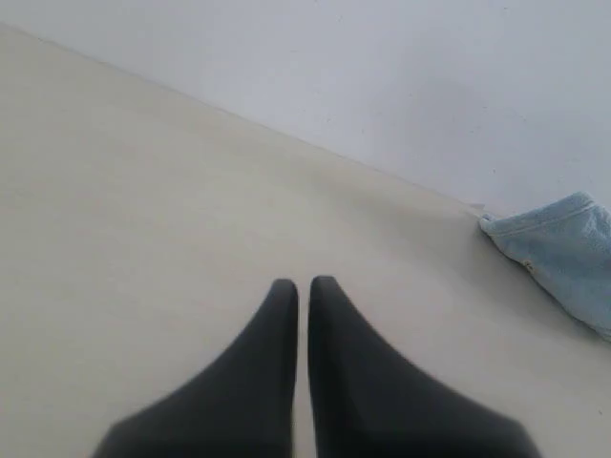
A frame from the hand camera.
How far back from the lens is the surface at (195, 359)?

The camera is 31.1 cm from the surface at (195, 359).

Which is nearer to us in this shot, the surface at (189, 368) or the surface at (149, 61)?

The surface at (189, 368) is closest.

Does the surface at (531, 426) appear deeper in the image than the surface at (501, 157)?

No.

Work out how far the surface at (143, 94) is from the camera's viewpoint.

That's 60.1 cm.

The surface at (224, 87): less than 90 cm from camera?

Yes.

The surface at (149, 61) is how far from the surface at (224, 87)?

My estimate is 10.3 cm.

